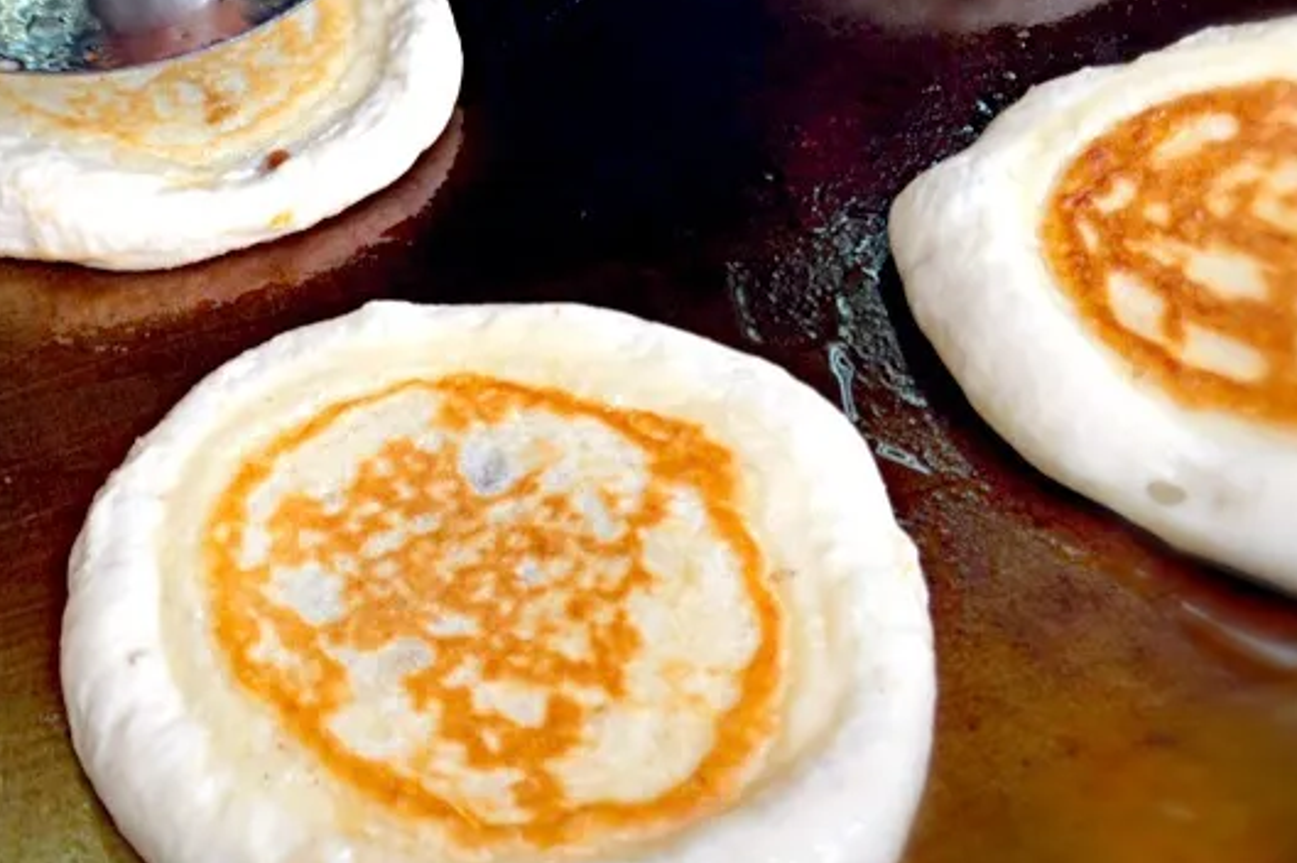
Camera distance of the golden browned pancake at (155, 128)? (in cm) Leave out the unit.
45.5
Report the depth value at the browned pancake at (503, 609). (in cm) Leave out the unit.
38.6
